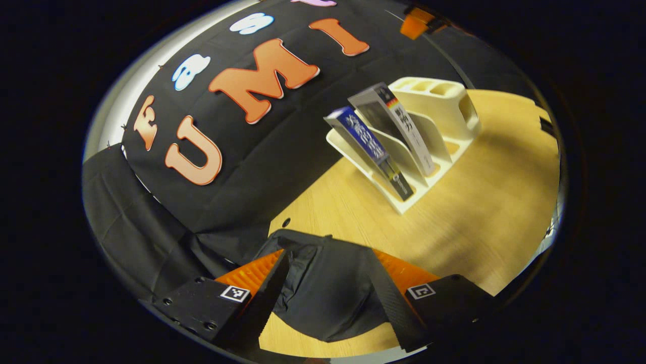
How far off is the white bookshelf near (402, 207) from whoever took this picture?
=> The white bookshelf near (402, 207) sits about 12.3 in away.
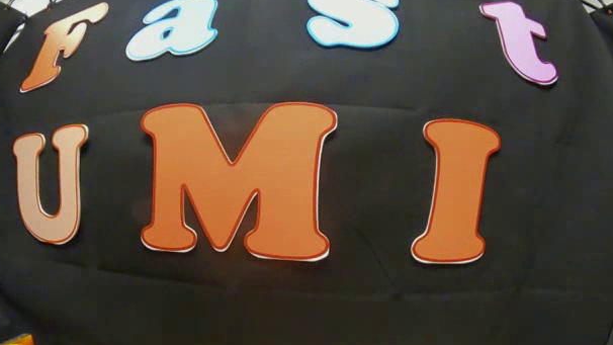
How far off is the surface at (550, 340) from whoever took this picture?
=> The surface at (550, 340) sits about 21.7 in away.
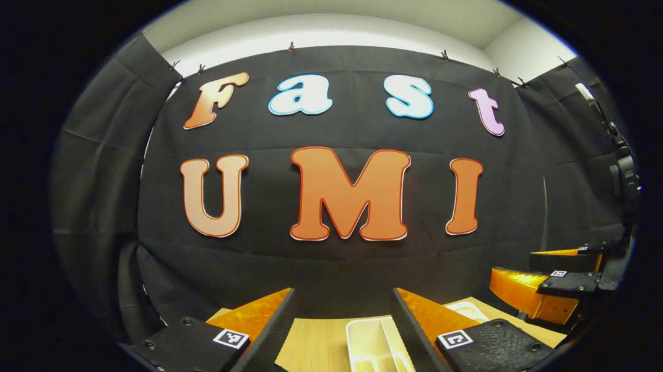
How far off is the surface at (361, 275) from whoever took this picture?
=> The surface at (361, 275) sits about 23.1 in away.
